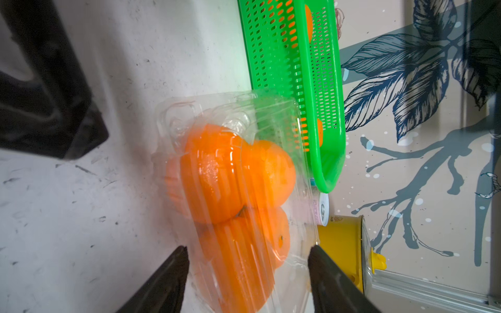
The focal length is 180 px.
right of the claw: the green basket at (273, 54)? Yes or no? yes
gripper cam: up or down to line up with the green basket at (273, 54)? up
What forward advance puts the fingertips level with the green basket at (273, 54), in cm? about 21.6 cm
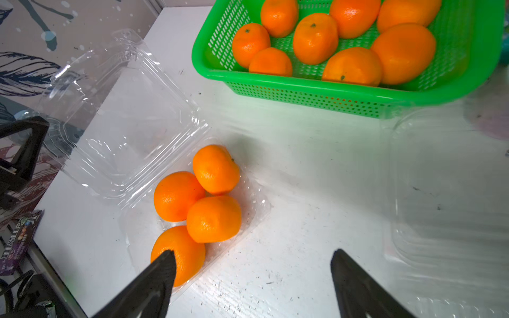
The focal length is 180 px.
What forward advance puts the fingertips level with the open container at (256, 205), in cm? about 16.2 cm
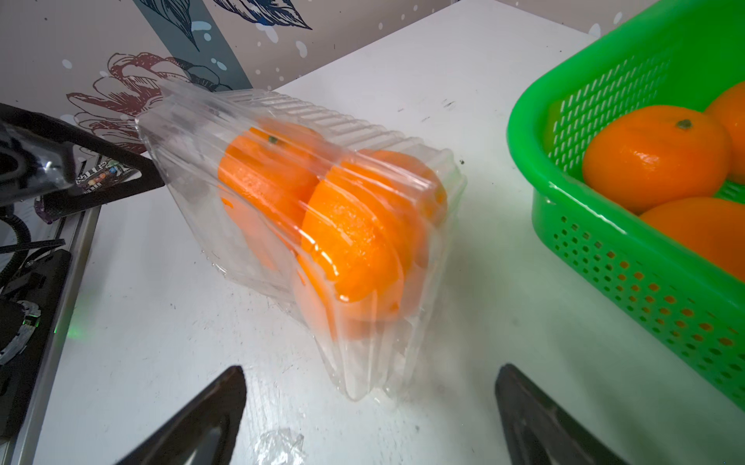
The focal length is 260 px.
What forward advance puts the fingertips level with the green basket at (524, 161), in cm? about 8.4 cm
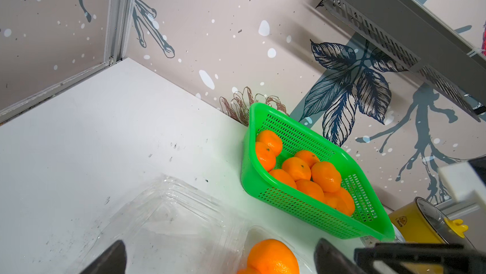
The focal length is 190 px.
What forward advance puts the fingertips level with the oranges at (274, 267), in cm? about 9.9 cm
